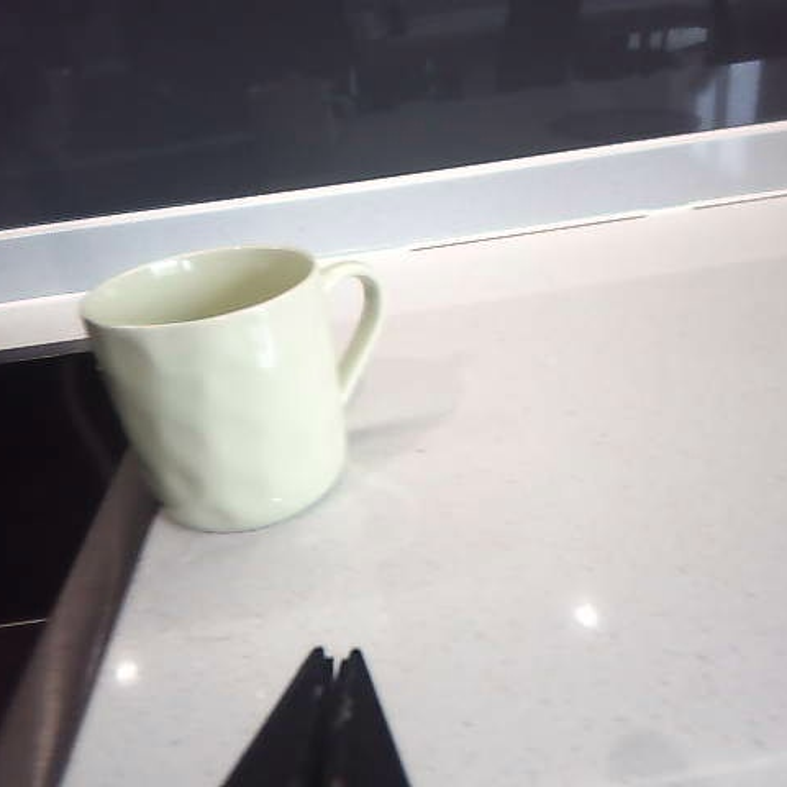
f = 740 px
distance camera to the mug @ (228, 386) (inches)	10.3
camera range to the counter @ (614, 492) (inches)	11.3
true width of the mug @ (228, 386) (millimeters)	115
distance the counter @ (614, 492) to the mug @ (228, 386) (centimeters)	15.0
